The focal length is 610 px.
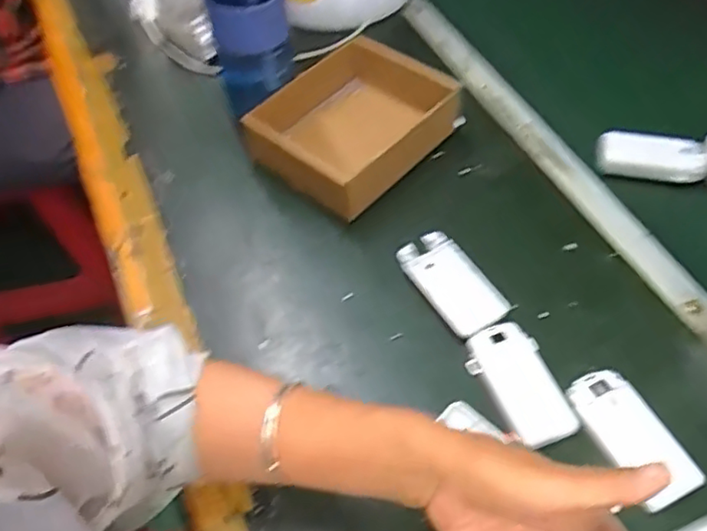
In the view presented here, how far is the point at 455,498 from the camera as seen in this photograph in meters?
0.308

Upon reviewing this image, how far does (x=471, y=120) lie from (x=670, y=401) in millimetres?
321

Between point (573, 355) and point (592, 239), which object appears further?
point (592, 239)

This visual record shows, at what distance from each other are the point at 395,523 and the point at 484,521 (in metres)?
0.098

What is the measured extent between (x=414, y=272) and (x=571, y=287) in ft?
0.426

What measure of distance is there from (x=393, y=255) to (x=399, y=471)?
0.228 m

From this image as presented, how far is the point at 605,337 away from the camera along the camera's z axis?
0.468 m

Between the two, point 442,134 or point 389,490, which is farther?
point 442,134

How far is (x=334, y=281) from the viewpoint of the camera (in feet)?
1.684

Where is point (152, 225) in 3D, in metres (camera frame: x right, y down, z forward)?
(-0.181, -0.036, 0.550)

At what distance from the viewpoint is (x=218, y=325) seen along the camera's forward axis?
0.491 metres

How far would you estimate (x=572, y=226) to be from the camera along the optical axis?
0.541 m

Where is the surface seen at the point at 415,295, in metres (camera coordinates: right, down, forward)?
(0.051, 0.025, 0.500)

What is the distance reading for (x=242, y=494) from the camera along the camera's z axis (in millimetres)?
413

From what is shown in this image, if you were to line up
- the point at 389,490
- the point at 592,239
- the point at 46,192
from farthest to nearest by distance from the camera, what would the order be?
the point at 46,192, the point at 592,239, the point at 389,490

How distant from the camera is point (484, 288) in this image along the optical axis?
0.494 metres

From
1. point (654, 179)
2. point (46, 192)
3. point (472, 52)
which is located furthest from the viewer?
point (46, 192)

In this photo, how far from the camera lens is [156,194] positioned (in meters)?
0.575

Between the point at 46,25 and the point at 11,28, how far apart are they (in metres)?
0.045

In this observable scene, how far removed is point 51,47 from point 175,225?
19.81 inches

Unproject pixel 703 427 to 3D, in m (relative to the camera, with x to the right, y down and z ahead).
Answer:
(0.248, 0.115, 0.432)

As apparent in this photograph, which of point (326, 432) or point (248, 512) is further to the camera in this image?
point (248, 512)

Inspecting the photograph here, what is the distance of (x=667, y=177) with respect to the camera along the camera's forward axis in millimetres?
600
